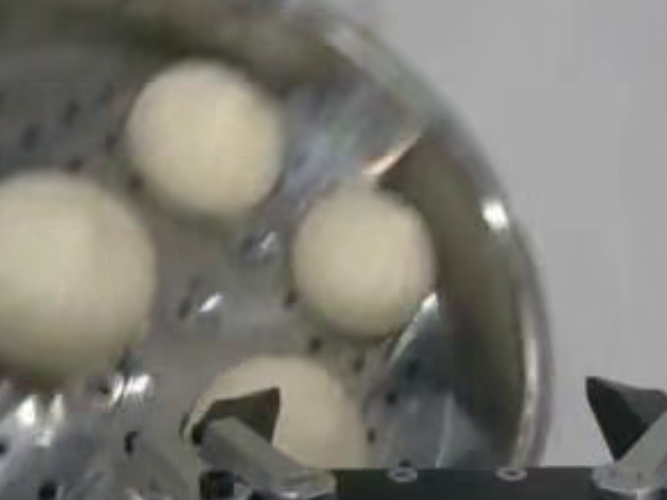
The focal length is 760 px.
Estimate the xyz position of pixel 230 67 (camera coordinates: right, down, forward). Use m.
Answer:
(-0.053, -0.096, 0.400)

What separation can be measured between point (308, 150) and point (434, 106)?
0.237 feet

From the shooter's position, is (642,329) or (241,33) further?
(642,329)

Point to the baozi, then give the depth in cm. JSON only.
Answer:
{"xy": [49, 271], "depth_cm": 27.6}

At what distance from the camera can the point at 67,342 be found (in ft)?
0.933

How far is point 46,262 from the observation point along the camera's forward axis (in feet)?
0.907

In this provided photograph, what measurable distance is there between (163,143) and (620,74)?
0.354 metres

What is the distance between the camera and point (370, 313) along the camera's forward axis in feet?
1.190

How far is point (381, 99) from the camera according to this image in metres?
0.401

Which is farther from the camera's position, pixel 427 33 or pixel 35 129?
pixel 427 33

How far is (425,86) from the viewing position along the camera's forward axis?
0.393 metres

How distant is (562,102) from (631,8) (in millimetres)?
87

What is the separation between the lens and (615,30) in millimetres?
544

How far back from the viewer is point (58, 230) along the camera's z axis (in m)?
0.280

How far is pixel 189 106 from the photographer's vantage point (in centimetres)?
35.6

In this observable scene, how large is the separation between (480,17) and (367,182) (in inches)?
13.16

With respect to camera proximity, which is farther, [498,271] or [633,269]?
[633,269]

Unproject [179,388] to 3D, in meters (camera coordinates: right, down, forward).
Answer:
(-0.063, 0.057, 0.324)
